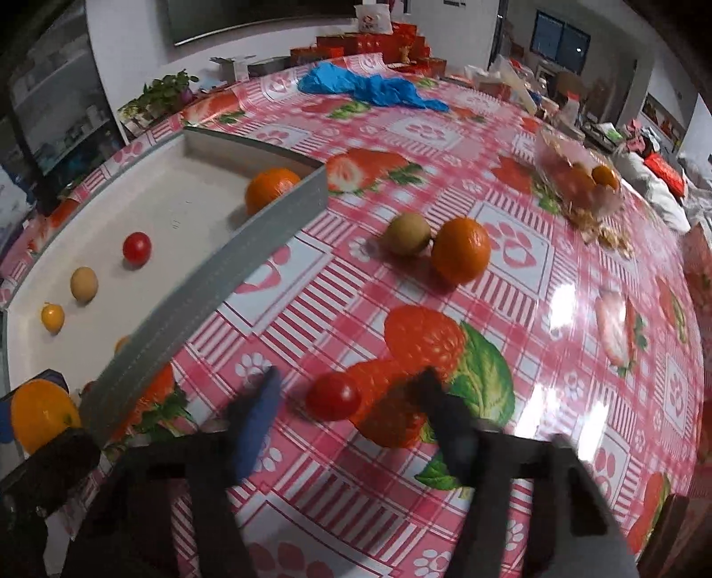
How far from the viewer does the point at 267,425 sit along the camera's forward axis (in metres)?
0.09

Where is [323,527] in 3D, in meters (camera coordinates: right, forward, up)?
(-0.011, 0.089, -0.097)

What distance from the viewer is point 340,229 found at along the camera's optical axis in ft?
0.57

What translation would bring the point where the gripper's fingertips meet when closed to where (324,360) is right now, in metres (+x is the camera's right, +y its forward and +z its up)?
(-0.013, 0.000, 0.010)

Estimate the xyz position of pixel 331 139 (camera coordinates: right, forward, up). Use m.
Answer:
(-0.018, 0.240, 0.167)

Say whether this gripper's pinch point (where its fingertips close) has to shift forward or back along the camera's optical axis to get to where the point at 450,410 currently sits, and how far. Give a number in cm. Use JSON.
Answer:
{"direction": "back", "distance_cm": 4.5}

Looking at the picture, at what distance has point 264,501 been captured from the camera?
94 mm

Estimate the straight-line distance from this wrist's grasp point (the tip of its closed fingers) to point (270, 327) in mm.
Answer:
49

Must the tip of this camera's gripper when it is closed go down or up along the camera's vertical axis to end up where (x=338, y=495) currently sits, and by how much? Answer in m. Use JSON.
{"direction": "down", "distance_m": 0.046}

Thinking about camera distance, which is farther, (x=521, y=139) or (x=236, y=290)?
(x=521, y=139)

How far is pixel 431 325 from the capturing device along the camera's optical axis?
0.456 feet

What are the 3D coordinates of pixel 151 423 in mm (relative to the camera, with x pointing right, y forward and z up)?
(-106, 108, -64)

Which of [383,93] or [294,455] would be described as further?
[383,93]

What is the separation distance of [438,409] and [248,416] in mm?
65

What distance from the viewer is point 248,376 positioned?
0.407 feet

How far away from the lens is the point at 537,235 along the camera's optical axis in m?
0.18

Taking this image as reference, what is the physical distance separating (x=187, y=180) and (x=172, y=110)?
1523mm

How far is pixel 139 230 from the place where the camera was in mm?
175

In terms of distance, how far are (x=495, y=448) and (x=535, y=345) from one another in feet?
0.33

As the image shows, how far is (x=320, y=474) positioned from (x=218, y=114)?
39.4 centimetres

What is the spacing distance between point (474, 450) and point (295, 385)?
84 mm

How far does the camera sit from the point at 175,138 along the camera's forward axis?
21.2cm

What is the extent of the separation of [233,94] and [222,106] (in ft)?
0.08

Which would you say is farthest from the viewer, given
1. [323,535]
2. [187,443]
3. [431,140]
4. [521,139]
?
[521,139]

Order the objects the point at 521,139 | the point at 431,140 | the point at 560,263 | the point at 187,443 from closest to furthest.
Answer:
1. the point at 187,443
2. the point at 560,263
3. the point at 431,140
4. the point at 521,139

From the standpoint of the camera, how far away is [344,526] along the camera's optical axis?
90 mm

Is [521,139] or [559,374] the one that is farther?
[521,139]
